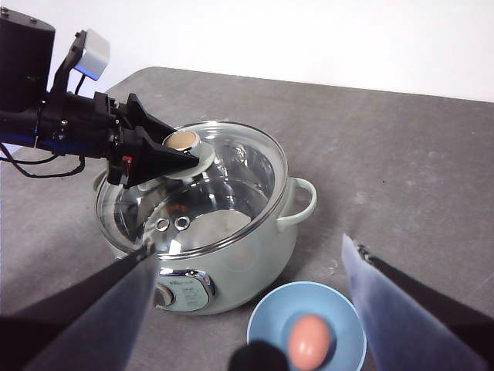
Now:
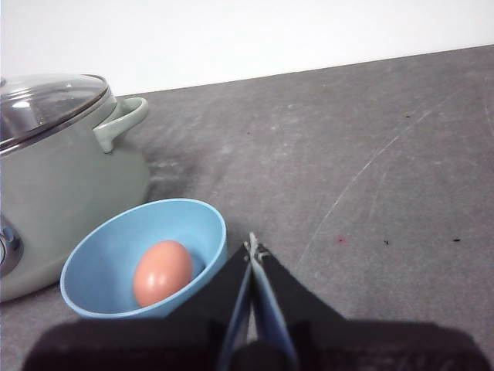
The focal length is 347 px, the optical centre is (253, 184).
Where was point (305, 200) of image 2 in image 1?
hidden
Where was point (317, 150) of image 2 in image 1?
[450, 233]
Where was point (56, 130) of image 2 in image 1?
[257, 225]
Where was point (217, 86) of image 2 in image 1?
[356, 94]
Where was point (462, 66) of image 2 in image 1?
out of view
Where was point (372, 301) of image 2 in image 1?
out of view
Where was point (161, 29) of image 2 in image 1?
[316, 28]
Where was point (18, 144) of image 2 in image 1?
[232, 240]
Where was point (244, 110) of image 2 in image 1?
[382, 145]
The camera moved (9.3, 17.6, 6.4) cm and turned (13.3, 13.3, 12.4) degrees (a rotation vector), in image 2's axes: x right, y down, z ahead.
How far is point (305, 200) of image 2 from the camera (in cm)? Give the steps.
In image 1: hidden, so can't triangulate
Estimated depth ~ 35.6 cm
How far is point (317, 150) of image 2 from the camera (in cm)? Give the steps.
In image 1: (450, 233)
Lens distortion: small
Without the rotation = (450, 233) rotated by (-13.3, -13.3, -12.4) degrees = (375, 276)
Disparity in y = 276 - 150 = 126 px
Pixels from centre = 276 - 184 = 92 px
Depth = (focal length * move down - pixels from centre * move ahead) / disparity = (347 * 17.6 - 92 * 6.4) / 126 = (6107.2 - 588.8) / 126 = 5518.4 / 126 = 43.8 cm
